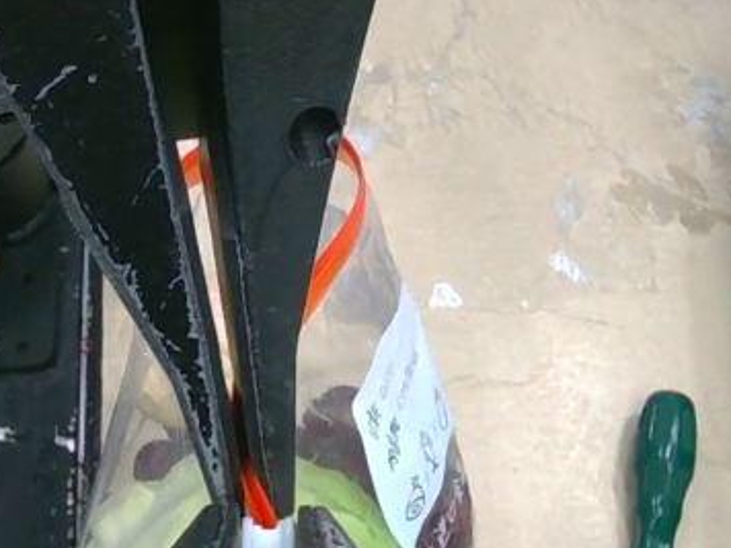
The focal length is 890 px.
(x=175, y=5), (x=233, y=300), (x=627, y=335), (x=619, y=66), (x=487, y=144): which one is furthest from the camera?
(x=619, y=66)

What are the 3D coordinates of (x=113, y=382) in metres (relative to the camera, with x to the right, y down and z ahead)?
(-0.127, 0.054, 0.435)

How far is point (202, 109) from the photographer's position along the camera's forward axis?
0.418ft

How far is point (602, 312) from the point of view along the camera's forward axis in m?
0.48

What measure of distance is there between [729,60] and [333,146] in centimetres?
52.1

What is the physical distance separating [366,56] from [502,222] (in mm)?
141

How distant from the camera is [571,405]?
17.86 inches

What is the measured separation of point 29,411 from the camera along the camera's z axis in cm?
42.0

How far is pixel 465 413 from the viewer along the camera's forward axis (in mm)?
446

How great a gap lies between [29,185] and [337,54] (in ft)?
1.20

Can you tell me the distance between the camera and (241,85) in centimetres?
11.3

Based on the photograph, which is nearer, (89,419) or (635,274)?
(89,419)

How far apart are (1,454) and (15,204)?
12.6cm

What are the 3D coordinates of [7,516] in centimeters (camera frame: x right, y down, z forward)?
(-16.6, 11.2, 39.4)

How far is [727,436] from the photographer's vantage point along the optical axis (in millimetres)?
453

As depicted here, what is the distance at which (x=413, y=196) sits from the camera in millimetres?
508

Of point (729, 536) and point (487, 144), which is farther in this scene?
point (487, 144)

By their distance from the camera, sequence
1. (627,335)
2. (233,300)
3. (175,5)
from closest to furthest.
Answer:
(175,5), (233,300), (627,335)

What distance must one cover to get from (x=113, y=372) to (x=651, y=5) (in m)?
0.41

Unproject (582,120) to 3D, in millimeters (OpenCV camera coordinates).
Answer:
(127, -91, 547)

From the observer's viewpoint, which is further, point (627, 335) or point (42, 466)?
point (627, 335)

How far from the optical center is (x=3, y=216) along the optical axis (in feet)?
1.44

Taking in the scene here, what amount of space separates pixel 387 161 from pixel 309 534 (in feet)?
1.34
